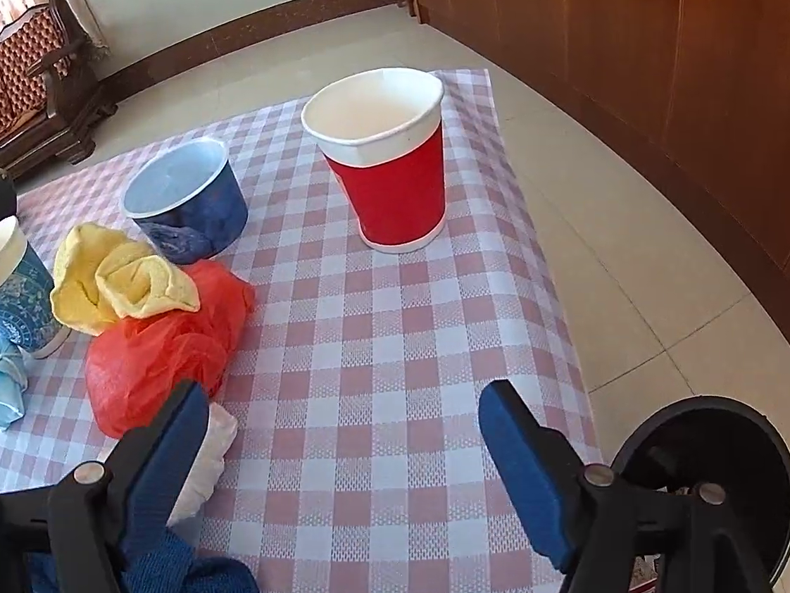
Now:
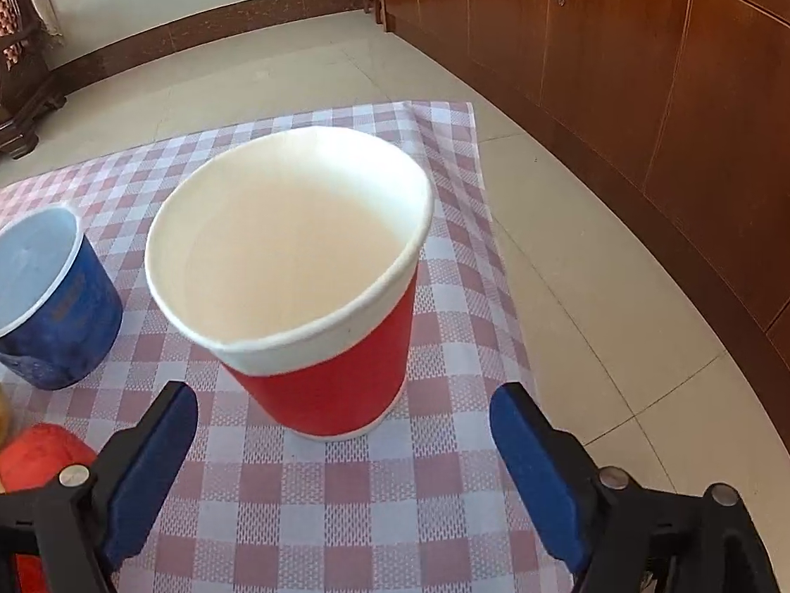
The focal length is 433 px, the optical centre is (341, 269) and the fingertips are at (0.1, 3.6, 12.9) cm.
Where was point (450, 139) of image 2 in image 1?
[472, 95]
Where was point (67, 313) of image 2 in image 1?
[220, 196]
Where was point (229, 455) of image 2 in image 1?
[336, 270]
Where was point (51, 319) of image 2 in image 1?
[209, 197]
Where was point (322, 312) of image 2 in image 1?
[392, 127]
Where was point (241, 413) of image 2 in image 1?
[342, 246]
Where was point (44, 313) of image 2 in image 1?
[206, 192]
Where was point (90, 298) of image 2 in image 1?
[231, 193]
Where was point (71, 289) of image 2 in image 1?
[222, 182]
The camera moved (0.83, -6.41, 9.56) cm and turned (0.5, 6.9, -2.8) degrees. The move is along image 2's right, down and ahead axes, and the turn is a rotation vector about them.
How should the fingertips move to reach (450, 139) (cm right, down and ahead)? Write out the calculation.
Match in image 1: (472, 95)
Lens distortion: too large to triangulate
Depth ≈ 28.5 cm
Right of the camera ≈ 7.5 cm
Down from the camera ≈ -9.1 cm
Offset = (right, down, depth) − fingertips = (7.5, -9.1, 28.5) − (0.1, 3.6, 12.9) = (7.4, -12.7, 15.6) cm
If I closed now, would that point be between the fingertips? no
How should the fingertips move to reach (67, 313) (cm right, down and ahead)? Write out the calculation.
Match in image 1: (220, 196)
Lens distortion: too large to triangulate
Depth ≈ 14.9 cm
Right of the camera ≈ -11.1 cm
Down from the camera ≈ 1.8 cm
Offset = (right, down, depth) − fingertips = (-11.1, 1.8, 14.9) − (0.1, 3.6, 12.9) = (-11.2, -1.8, 2.0) cm
If I closed now, would that point be between the fingertips? no
